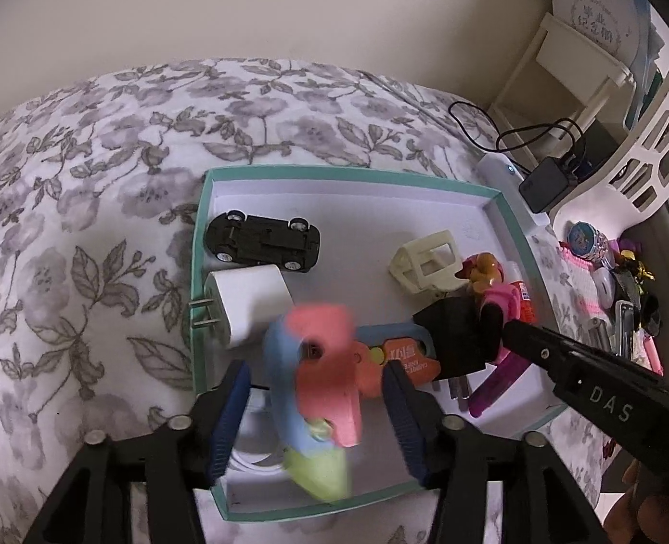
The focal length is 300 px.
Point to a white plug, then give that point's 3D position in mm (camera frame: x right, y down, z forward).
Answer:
(248, 304), at (-46, 17, 153)

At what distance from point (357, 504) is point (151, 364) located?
5.94 inches

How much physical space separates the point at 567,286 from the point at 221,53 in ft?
1.983

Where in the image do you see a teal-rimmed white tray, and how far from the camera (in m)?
(349, 172), 0.235 m

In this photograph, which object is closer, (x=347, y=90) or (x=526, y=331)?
(x=526, y=331)

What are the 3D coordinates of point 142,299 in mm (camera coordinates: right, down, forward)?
(-132, 18, 173)

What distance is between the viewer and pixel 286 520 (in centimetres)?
11.0

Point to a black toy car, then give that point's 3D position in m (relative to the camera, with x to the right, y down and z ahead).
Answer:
(263, 244), at (-0.045, -0.018, 0.184)

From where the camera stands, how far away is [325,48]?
1.287ft

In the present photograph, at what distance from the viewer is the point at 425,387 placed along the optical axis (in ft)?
0.626

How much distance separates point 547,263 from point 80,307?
47.9 cm

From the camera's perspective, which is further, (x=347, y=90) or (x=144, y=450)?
(x=347, y=90)

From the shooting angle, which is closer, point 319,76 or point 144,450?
point 144,450

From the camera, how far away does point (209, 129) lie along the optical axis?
0.853ft

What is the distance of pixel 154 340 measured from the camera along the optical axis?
16.4 centimetres

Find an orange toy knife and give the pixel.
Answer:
(405, 360)

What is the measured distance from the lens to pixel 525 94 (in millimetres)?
461

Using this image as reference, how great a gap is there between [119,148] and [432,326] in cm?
33.0

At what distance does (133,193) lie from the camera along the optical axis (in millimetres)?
208

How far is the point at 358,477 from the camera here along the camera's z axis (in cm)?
15.3

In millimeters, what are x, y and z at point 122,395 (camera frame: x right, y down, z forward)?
(-135, 77, 141)
